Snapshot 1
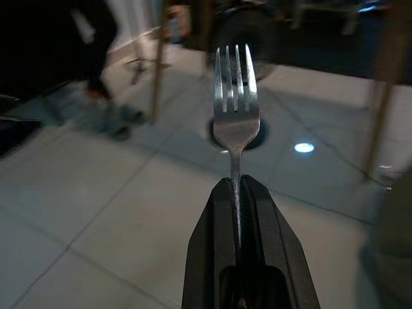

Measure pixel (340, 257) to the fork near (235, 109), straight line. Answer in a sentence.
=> They're about 88.4 cm apart.
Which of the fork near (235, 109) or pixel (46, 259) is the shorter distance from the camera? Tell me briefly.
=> The fork near (235, 109), by the look of it.
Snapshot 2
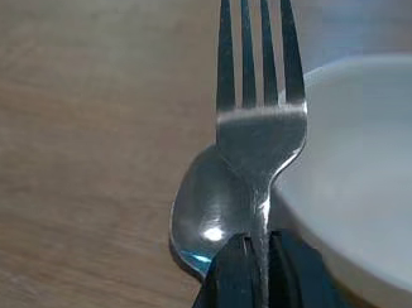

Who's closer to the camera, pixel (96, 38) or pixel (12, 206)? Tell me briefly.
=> Pixel (12, 206), I think.
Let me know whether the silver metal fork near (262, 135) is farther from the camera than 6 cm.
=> yes
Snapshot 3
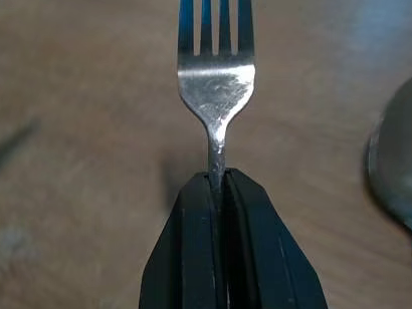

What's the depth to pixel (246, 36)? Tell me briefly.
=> Approximately 11.9 cm.
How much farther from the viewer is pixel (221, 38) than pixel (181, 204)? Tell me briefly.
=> 3.3 cm.
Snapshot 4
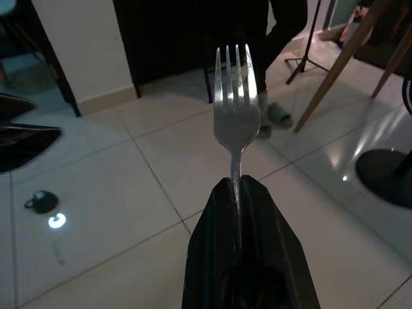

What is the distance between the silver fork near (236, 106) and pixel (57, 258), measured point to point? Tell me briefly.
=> Looks like 95.9 cm.
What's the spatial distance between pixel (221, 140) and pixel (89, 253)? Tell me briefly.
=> Roughly 90.6 cm in a straight line.
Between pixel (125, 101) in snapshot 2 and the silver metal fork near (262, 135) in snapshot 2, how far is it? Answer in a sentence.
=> It's about 18.4 cm.
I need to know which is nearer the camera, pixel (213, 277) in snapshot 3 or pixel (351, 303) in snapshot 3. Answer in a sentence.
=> It looks like pixel (213, 277) in snapshot 3 is nearer.
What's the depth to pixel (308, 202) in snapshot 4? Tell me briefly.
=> 95.3 cm, roughly.
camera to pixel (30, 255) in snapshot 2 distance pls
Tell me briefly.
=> Estimated at 20.6 cm.
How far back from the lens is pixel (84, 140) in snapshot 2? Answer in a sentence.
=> Pixel (84, 140) in snapshot 2 sits about 27.0 cm away.
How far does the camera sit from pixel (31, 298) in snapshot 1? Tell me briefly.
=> About 78.9 cm.
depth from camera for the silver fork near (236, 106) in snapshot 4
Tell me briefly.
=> Roughly 12.9 cm.
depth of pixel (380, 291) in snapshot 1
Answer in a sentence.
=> It's about 79.1 cm away.
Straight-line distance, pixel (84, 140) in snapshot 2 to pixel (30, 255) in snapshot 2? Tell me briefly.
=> Best guess: 8.0 cm.
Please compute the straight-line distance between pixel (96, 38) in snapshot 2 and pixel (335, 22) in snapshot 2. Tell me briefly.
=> Just about 17.8 cm.
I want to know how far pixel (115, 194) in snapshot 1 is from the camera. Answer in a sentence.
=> The depth is 104.5 cm.
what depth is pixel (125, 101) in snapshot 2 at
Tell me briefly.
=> Roughly 30.2 cm from the viewpoint.
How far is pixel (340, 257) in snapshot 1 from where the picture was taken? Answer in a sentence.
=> That's 82.4 cm.
